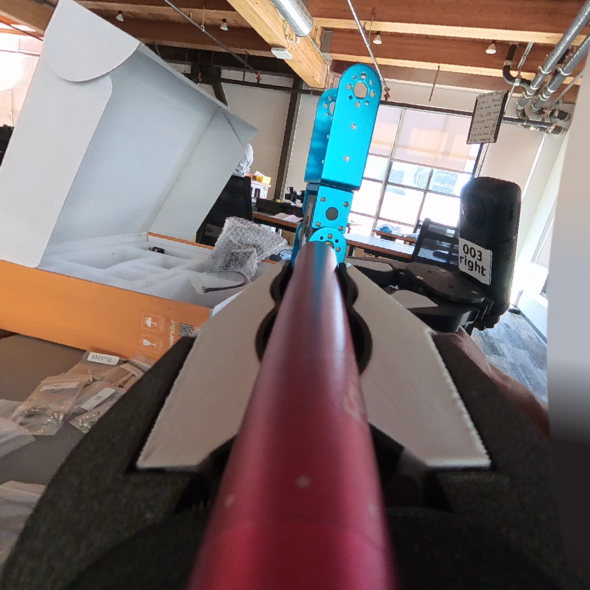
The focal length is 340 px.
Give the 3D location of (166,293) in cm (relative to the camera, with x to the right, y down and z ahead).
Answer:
(-17.2, -0.1, 47.5)

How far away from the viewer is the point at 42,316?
0.411 m

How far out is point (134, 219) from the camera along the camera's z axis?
645mm

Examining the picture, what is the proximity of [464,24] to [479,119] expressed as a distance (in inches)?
96.15

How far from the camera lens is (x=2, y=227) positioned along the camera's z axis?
393 mm

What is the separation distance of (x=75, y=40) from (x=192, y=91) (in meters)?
0.237

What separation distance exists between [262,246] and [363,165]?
455 millimetres

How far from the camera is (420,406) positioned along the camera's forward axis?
0.071 meters

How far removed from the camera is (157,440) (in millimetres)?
69

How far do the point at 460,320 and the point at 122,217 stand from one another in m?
0.587

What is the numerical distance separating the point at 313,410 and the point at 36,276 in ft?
1.464

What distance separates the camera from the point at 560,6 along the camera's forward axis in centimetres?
339.9

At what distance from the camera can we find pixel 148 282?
481mm

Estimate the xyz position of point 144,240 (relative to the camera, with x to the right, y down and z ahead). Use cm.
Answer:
(-29.8, -10.8, 70.6)

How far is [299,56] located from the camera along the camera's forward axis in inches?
192.28

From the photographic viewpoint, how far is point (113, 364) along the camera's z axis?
391 millimetres

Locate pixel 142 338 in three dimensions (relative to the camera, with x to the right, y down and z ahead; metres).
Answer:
(-0.169, 0.050, 0.393)

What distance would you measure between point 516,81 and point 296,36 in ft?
9.770

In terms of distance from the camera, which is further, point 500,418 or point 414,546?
point 500,418
